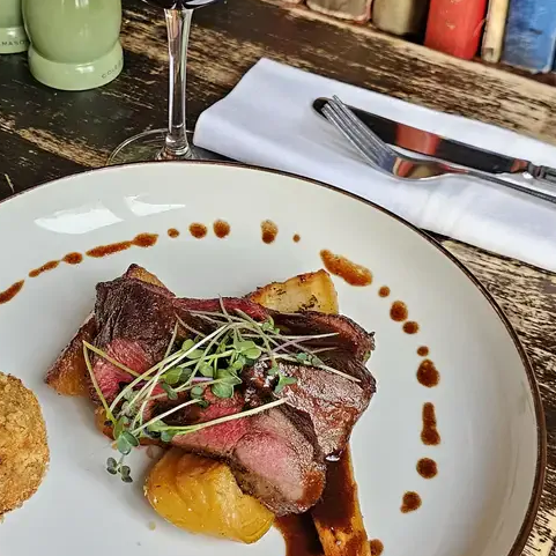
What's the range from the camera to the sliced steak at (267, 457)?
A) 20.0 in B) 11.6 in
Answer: A)
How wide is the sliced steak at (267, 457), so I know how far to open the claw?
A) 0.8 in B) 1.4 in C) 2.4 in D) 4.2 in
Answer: B)
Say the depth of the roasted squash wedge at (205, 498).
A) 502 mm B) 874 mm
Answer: A)
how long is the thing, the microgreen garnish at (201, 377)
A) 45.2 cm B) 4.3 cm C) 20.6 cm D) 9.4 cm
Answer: D)
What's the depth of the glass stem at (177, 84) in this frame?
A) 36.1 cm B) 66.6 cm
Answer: B)
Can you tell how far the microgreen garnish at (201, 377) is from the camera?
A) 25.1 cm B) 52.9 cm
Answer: B)
